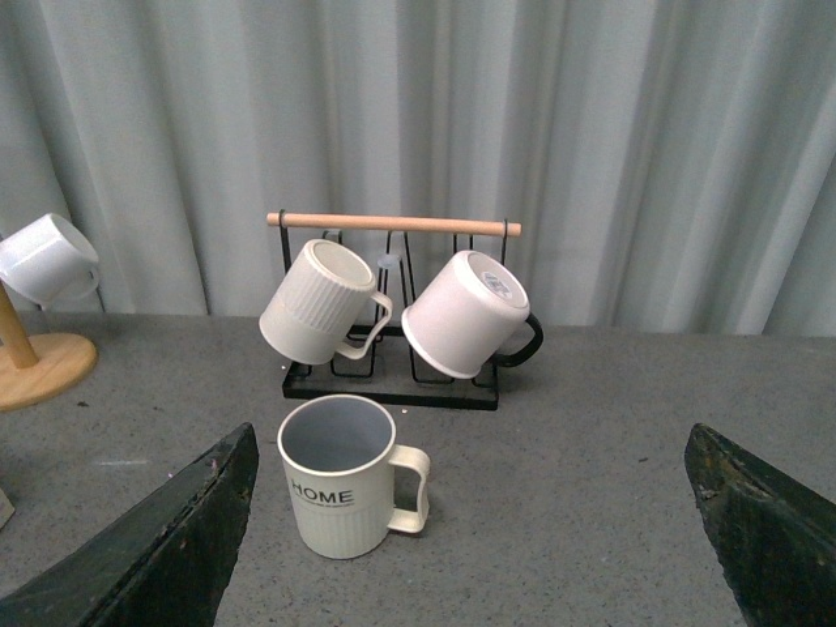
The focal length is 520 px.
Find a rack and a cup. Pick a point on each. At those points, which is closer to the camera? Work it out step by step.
Rack: at (379, 375), depth ≈ 58.4 cm
Cup: at (323, 293), depth ≈ 46.3 cm
Depths: 46.3 < 58.4
Closer: cup
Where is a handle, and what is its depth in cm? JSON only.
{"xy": [410, 457], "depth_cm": 36.7}
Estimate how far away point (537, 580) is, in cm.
37.6
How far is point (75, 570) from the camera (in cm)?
6.3
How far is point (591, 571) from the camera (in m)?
0.382
